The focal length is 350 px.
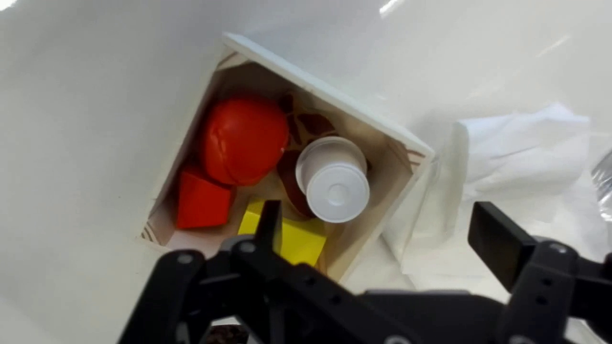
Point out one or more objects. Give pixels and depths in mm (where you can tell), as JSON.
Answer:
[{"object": "white cylindrical shaker", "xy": [338, 192], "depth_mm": 203}, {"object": "box", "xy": [330, 96]}, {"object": "red block", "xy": [204, 202], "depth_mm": 228}, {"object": "yellow block", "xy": [299, 239], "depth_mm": 240}]

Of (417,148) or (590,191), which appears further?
(590,191)

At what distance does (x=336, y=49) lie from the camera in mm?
240

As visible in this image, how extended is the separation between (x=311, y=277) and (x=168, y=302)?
37 mm

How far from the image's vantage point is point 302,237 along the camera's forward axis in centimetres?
24.0

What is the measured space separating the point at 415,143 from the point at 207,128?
0.428ft

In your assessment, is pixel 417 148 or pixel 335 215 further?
pixel 417 148

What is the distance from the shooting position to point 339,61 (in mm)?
243

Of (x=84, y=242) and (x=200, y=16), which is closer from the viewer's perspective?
(x=200, y=16)

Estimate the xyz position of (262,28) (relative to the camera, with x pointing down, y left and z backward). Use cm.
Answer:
(-9.6, 3.0, -23.3)

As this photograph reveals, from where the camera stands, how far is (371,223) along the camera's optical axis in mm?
241

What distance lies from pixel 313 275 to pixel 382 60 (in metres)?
0.191

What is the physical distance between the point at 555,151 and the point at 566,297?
0.204 m

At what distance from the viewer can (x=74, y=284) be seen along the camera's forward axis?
0.301m

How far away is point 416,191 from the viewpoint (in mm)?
261

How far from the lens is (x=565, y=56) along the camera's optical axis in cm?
24.7

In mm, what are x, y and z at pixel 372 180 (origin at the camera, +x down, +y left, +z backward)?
(5, -46, -253)

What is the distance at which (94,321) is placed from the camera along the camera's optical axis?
0.315 meters
